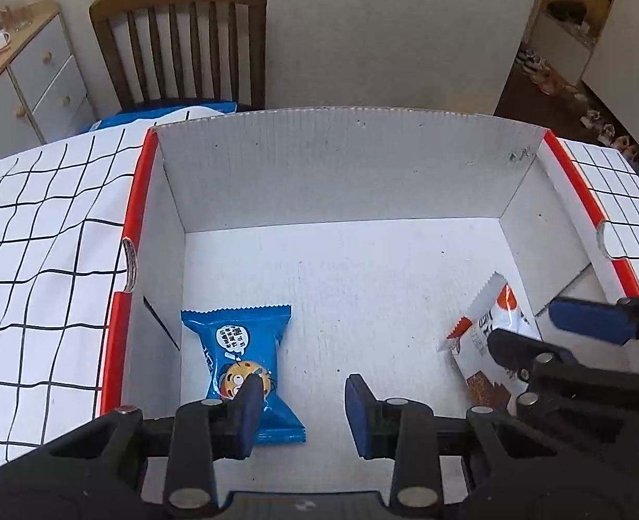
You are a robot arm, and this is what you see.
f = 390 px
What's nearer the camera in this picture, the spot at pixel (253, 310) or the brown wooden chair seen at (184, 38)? the spot at pixel (253, 310)
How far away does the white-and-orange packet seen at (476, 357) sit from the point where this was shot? 0.206 m
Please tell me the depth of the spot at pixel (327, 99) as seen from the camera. 1.090 m
